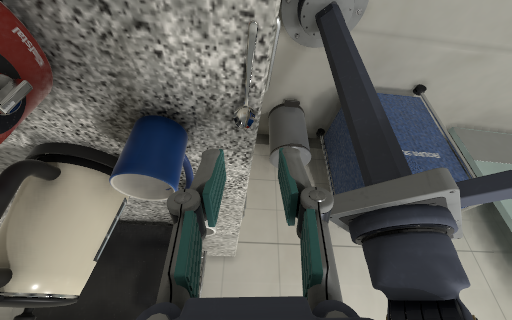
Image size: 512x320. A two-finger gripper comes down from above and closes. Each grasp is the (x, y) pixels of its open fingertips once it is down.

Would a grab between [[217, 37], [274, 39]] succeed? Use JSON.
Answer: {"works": false, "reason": "slips"}

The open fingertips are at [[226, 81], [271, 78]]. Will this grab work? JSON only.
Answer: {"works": true}

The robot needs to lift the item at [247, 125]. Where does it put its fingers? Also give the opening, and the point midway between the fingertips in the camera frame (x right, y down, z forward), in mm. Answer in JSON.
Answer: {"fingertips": [[235, 92], [258, 93]], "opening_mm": 28, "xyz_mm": [-11, -81, 267]}

